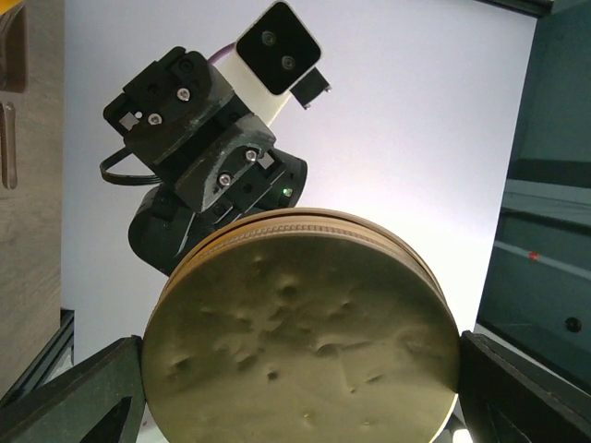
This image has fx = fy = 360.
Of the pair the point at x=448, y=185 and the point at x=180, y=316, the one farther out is the point at x=448, y=185.
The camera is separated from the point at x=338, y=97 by 72.6cm.
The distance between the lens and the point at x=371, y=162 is 77.0cm.
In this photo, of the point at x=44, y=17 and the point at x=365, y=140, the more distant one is the point at x=365, y=140.
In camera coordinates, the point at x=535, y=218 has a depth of 253.4cm.
